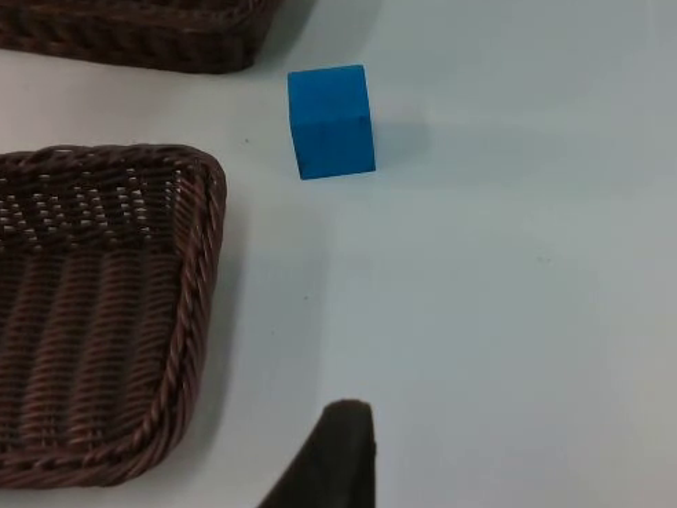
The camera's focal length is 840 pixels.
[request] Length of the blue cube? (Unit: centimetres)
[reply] 6.8
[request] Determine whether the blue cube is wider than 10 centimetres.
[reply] no
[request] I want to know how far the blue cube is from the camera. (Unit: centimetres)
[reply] 50.0
